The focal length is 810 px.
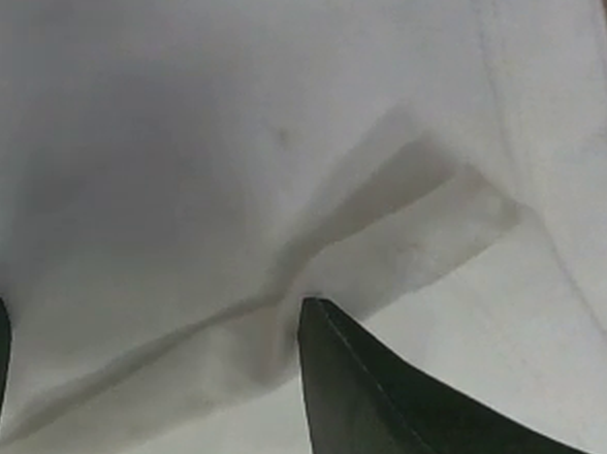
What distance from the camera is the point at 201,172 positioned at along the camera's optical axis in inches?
5.71

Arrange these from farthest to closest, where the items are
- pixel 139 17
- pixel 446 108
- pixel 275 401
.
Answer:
pixel 275 401, pixel 446 108, pixel 139 17

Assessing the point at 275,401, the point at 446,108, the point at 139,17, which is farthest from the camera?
the point at 275,401

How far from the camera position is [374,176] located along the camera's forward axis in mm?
157

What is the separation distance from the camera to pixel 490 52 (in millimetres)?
152

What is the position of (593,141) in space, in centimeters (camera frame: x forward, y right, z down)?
(17.1, 5.7, -1.7)

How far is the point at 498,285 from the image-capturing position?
18.4 centimetres

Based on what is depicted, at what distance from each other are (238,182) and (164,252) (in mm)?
19

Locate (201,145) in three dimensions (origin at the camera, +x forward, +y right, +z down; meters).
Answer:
(0.142, -0.018, -0.014)

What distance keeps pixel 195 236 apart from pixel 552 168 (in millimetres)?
74

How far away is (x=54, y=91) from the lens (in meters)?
0.128

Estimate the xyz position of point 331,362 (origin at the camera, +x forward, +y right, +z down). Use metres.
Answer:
(0.122, 0.004, 0.020)

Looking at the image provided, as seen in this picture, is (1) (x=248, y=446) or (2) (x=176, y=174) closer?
(2) (x=176, y=174)

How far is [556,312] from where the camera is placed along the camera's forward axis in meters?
0.194

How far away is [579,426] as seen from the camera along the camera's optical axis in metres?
0.219

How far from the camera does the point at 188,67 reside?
0.134 m

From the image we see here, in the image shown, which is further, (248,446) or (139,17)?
(248,446)

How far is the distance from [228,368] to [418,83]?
6.7 centimetres

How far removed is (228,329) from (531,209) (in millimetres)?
67

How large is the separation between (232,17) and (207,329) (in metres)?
0.062

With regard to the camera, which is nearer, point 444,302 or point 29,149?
point 29,149

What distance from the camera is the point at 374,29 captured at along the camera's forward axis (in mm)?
141

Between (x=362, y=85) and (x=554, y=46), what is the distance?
3.7 cm
